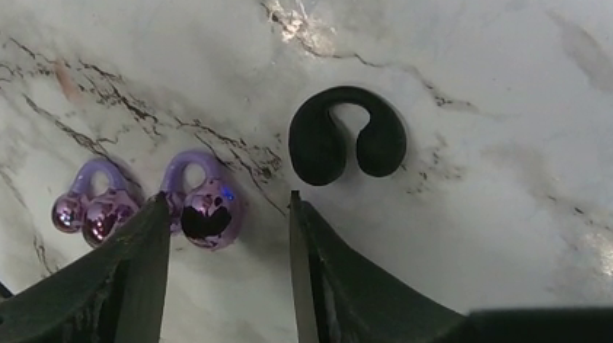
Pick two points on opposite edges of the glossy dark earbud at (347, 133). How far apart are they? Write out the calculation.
Actual size: about 2.6 cm
Edge pixels: (289, 142), (403, 125)
Apparent size = sqrt((403 - 289)^2 + (142 - 125)^2) = 115 px
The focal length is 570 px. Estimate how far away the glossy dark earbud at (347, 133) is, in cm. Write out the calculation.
Depth = focal length * actual size / apparent size = 570 * 2.6 / 115 = 12.9 cm
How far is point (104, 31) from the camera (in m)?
0.160
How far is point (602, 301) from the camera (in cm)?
12.9
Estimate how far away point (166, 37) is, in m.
0.152
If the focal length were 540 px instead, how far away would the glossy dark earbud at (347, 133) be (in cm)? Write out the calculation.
Depth = focal length * actual size / apparent size = 540 * 2.6 / 115 = 12.2 cm
